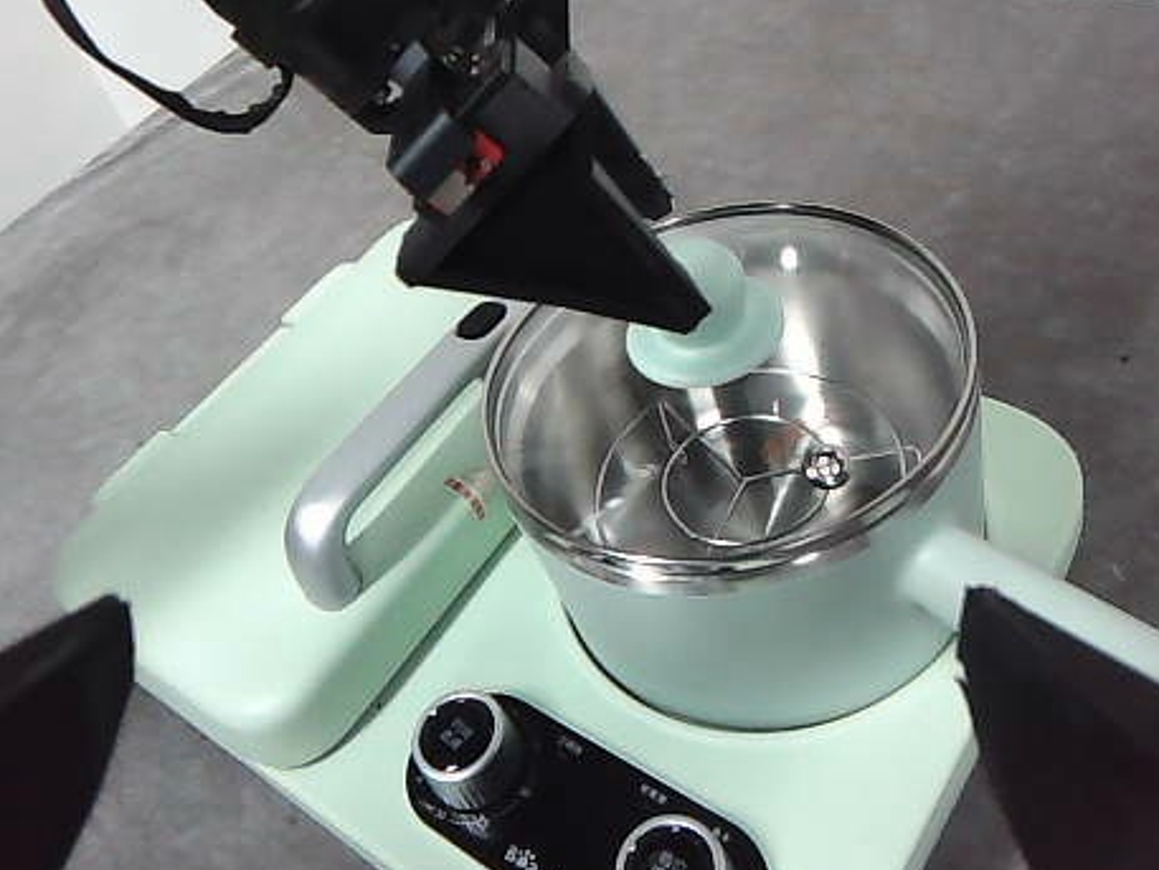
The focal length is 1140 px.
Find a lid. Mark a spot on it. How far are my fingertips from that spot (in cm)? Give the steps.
Where the fingertips would meet: pixel (554, 628), depth ≈ 12.3 cm
Lid: pixel (653, 478), depth ≈ 37.7 cm
Ahead = object depth - fingertip depth = 37.7 - 12.3 = 25.4 cm
Right of the fingertips ≈ 3.5 cm
Down from the fingertips ≈ 1.1 cm
Straight-line distance = √(ahead² + right² + down²) = √(25.4² + 3.5² + 1.1²) = 25.7 cm
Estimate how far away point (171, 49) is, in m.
1.417
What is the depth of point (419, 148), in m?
0.284
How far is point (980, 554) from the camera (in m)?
0.317
